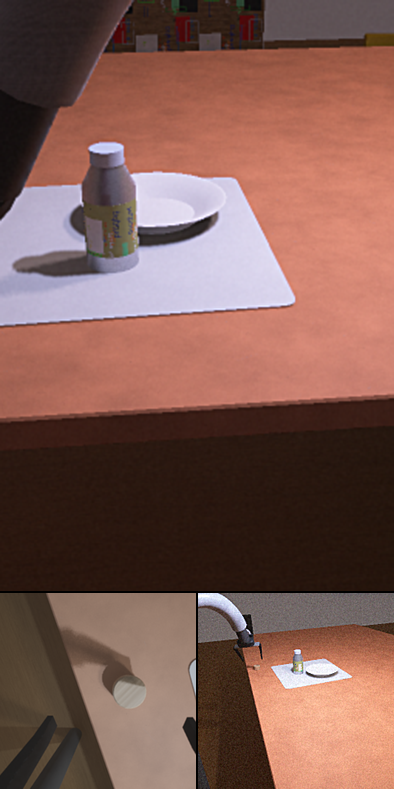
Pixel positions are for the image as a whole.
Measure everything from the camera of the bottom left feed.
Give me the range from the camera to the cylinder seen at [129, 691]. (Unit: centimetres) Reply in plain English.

The camera sees the cylinder seen at [129, 691] at a depth of 12.9 cm.

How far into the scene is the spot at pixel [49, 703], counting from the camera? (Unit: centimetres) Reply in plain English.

From the viewpoint of this photo, the spot at pixel [49, 703] is 90.6 cm away.

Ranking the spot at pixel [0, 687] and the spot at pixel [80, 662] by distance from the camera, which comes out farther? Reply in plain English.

Comparing how far the spot at pixel [0, 687] and the spot at pixel [80, 662] are from the camera, the farther is the spot at pixel [0, 687].

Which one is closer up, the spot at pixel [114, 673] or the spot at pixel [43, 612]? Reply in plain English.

Between the spot at pixel [114, 673] and the spot at pixel [43, 612], the one more in the foreground is the spot at pixel [114, 673].

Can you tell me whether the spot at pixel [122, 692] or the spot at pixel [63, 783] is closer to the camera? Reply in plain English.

Of the spot at pixel [122, 692] and the spot at pixel [63, 783], the camera is closer to the spot at pixel [122, 692].

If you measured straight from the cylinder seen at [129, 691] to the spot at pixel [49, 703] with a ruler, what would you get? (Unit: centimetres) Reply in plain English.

The spot at pixel [49, 703] lies at a distance from the cylinder seen at [129, 691] of about 84.9 cm.

